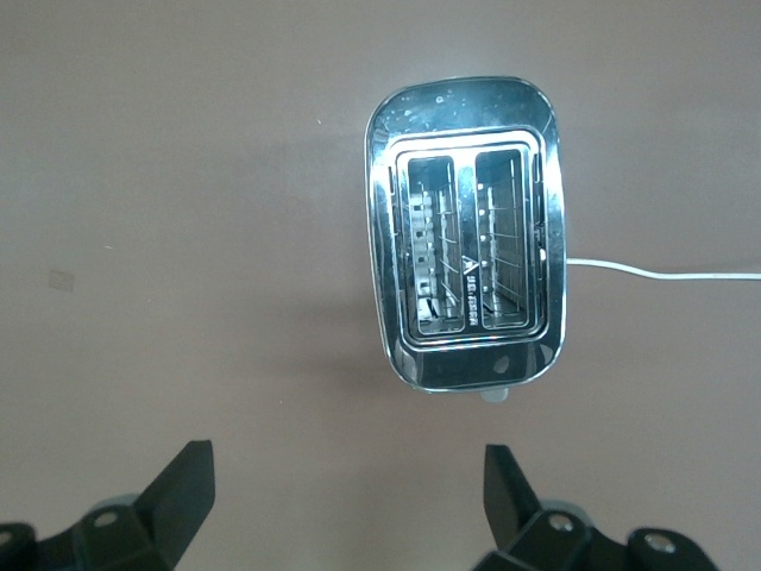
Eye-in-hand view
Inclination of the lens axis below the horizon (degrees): 82°
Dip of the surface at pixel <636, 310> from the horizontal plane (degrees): 0°
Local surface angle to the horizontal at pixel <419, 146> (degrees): 6°
